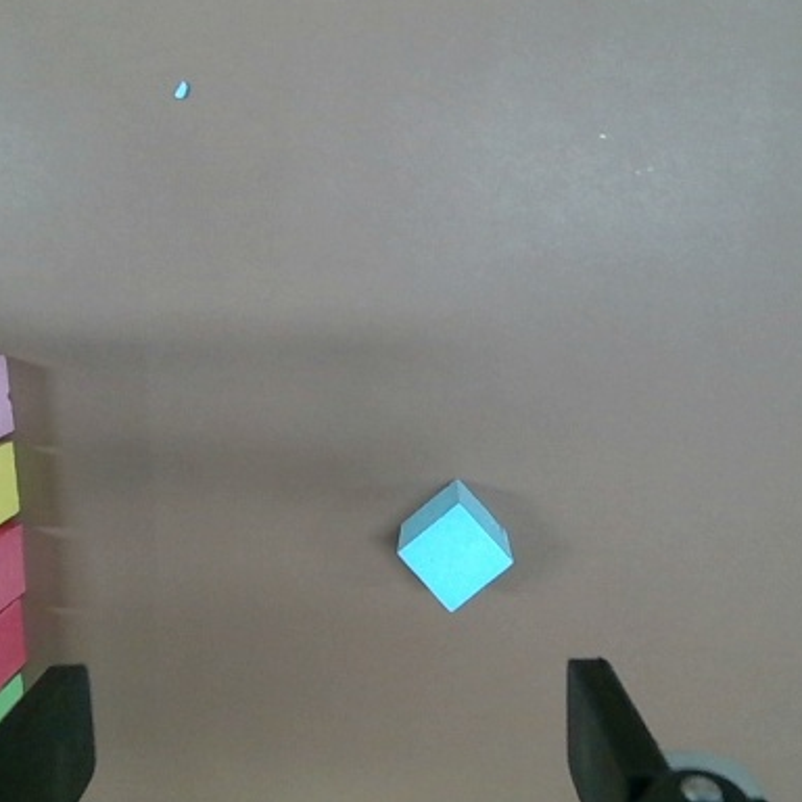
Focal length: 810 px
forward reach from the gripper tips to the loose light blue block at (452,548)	39.3 cm
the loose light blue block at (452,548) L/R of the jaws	Right
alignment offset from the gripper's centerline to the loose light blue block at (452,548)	6.2 cm right; 10.6 cm down
